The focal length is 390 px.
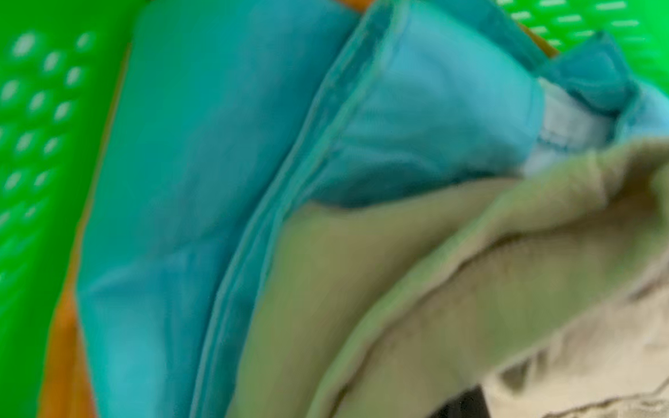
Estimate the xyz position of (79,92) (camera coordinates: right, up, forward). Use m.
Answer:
(-0.058, 0.027, 0.105)

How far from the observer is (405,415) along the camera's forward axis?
0.071 m

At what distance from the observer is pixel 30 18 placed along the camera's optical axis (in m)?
0.085

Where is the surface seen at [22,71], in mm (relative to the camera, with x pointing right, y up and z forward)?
(-61, 27, 93)

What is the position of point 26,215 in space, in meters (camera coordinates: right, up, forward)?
(-0.075, 0.000, 0.120)

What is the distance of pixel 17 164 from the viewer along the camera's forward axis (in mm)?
109

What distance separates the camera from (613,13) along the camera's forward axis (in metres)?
0.085

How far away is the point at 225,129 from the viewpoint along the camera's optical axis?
87 mm

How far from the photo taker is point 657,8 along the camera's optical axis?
75 mm

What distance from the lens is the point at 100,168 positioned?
100 millimetres

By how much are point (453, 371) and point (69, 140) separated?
10.6cm

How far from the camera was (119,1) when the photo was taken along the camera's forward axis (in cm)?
9.2

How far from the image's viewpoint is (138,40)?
90 mm
